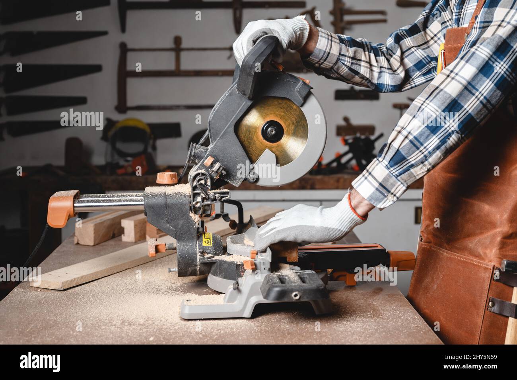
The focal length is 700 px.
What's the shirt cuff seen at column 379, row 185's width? approximately 0.09m
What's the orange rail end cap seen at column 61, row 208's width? approximately 0.07m
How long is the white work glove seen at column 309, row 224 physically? approximately 0.24m
